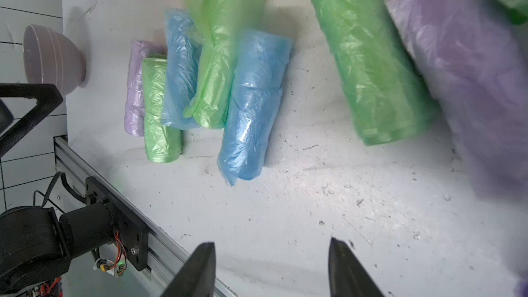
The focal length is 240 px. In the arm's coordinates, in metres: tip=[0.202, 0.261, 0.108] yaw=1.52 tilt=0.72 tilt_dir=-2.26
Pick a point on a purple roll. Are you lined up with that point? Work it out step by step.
Purple roll: at (520, 140)
Spot straight below the gripper: (348, 188)
Error right in the picture: about 0.078 m
Error up in the picture: about 0.043 m
Picture right, in the arm's axes = (cos(yaw), sin(yaw)) = (cos(1.52), sin(1.52)) = (0.051, 0.999)
Picture up, in the arm's axes = (-sin(yaw), cos(yaw)) = (-0.999, 0.051)
Move = error right * picture right + error up * picture up = 0.078 * (0.051, 0.999) + 0.043 * (-0.999, 0.051) = (-0.039, 0.080) m
New position = tip + move = (0.202, 0.261) + (-0.039, 0.080) = (0.163, 0.341) m
Length of the move = sqrt((-0.039)^2 + 0.080^2) = 0.089 m
Lined up (within 0.02 m)? 0.089 >= 0.02, so no
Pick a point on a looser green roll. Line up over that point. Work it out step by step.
Looser green roll: at (392, 106)
Spot straight below the gripper: (348, 188)
Error right in the picture: about 0.032 m
Error up in the picture: about 0.055 m
Picture right, in the arm's axes = (cos(yaw), sin(yaw)) = (cos(1.52), sin(1.52)) = (0.051, 0.999)
Picture up, in the arm's axes = (-sin(yaw), cos(yaw)) = (-0.999, 0.051)
Move = error right * picture right + error up * picture up = 0.032 * (0.051, 0.999) + 0.055 * (-0.999, 0.051) = (-0.053, 0.035) m
New position = tip + move = (0.202, 0.261) + (-0.053, 0.035) = (0.149, 0.296) m
Length of the move = sqrt((-0.053)^2 + 0.035^2) = 0.064 m
Lined up before moving (within 0.02 m)? 0.064 >= 0.02, so no
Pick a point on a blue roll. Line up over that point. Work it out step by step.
Blue roll: at (265, 49)
Spot straight below the gripper: (348, 188)
Error right in the picture: about -0.048 m
Error up in the picture: about 0.090 m
Picture right, in the arm's axes = (cos(yaw), sin(yaw)) = (cos(1.52), sin(1.52)) = (0.051, 0.999)
Picture up, in the arm's axes = (-sin(yaw), cos(yaw)) = (-0.999, 0.051)
Move = error right * picture right + error up * picture up = -0.048 * (0.051, 0.999) + 0.090 * (-0.999, 0.051) = (-0.092, -0.043) m
New position = tip + move = (0.202, 0.261) + (-0.092, -0.043) = (0.110, 0.218) m
Length of the move = sqrt((-0.092)^2 + (-0.043)^2) = 0.102 m
Lined up before moving (within 0.02 m)? 0.102 >= 0.02, so no
